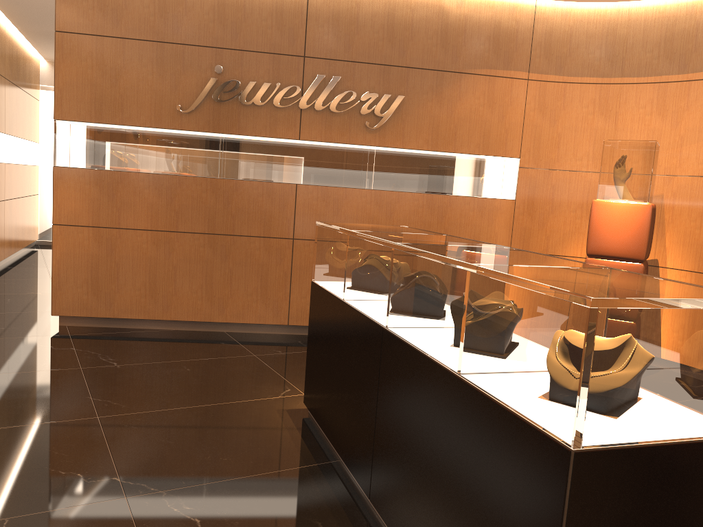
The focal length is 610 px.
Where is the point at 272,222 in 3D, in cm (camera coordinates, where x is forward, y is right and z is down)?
(569, -74, -38)

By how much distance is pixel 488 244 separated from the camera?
2870 millimetres

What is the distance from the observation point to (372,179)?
227 inches

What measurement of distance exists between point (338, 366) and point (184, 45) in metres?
3.56

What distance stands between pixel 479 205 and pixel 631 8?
2.26 m

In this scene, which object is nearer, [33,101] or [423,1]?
[423,1]

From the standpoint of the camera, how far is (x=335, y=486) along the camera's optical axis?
2959 mm

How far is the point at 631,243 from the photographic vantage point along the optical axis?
4988 mm

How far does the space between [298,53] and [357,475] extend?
3946 millimetres

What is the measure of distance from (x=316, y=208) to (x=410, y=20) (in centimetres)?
194

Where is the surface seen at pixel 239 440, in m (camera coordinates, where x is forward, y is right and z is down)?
(3.40, -0.62, 0.99)

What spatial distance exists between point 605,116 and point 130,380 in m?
4.78

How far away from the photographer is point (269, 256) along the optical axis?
5721 mm

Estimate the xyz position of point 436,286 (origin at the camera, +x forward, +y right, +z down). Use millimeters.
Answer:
(2184, 307, 83)

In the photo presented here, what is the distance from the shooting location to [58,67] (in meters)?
5.27

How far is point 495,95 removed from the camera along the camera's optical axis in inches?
229

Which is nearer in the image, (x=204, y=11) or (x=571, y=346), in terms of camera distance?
(x=571, y=346)

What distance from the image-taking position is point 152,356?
191 inches

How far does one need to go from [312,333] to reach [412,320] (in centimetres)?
147

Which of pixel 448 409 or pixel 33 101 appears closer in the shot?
pixel 448 409

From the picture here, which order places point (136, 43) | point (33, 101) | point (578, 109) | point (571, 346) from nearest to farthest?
1. point (571, 346)
2. point (136, 43)
3. point (578, 109)
4. point (33, 101)

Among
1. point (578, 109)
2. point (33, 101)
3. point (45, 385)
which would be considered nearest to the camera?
point (45, 385)

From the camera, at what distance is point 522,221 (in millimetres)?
6005
